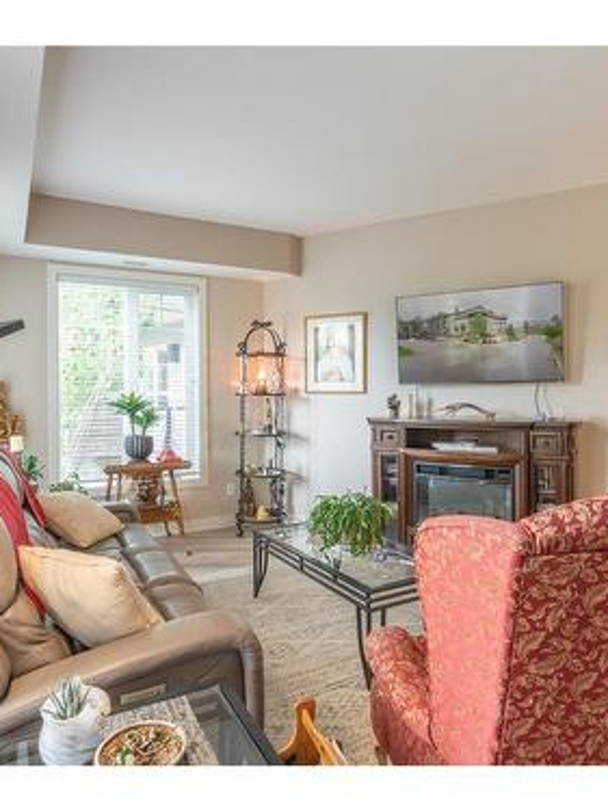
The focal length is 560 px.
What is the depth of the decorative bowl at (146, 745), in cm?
110.4
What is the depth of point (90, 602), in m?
1.553
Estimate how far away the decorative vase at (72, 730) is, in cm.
110.1
